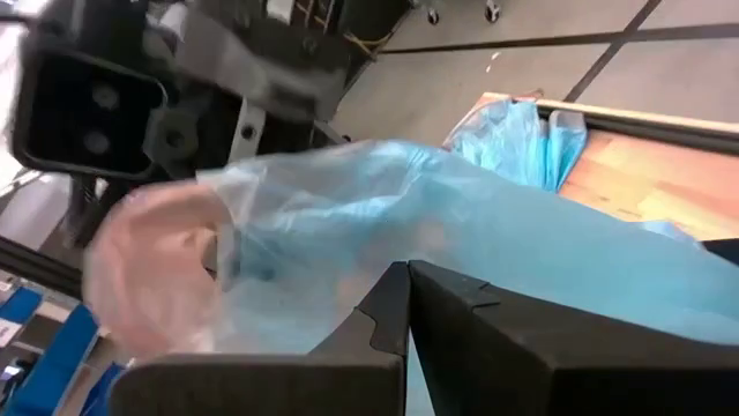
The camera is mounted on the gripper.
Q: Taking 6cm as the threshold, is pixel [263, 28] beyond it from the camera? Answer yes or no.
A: Yes
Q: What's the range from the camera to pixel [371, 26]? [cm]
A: 440.1cm
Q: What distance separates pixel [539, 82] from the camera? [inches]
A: 81.4in
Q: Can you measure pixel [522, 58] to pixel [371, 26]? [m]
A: 2.591m
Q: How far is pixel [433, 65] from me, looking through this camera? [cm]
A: 330.7cm
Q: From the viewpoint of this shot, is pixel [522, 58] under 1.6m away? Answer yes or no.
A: No
